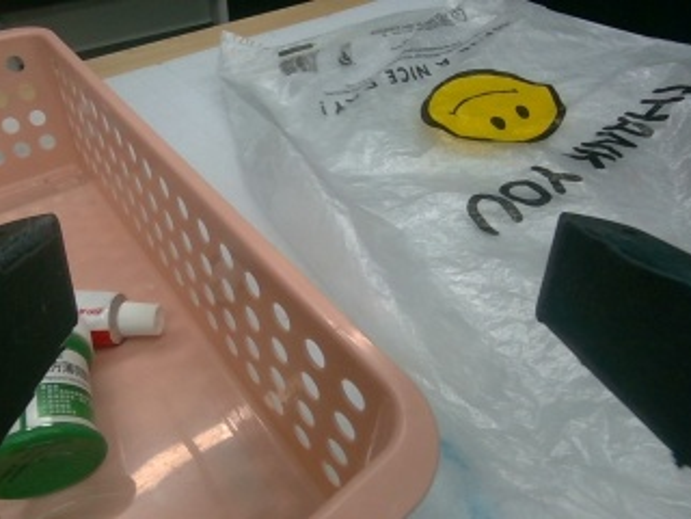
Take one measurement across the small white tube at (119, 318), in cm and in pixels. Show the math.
Physical size ≈ 2.0 cm
Edges: (119, 295), (119, 342)
Apparent size = 342 - 295 = 47 px
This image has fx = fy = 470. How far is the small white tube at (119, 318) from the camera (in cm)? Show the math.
Depth = focal length × physical size / apparent size = 470 × 2.0 / 47 = 20.0 cm
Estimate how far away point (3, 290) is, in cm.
6.5
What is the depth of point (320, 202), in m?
0.277
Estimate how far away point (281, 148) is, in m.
0.316
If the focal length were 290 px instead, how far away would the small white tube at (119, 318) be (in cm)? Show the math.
Depth = focal length × physical size / apparent size = 290 × 2.0 / 47 = 12.3 cm
